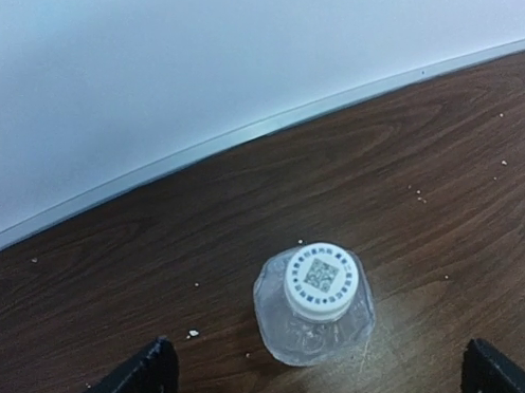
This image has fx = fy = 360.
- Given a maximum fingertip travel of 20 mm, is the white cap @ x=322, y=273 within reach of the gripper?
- No.
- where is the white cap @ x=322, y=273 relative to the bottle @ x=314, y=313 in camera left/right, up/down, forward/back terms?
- Right: 3 mm, then up: 16 mm, then forward: 3 mm.
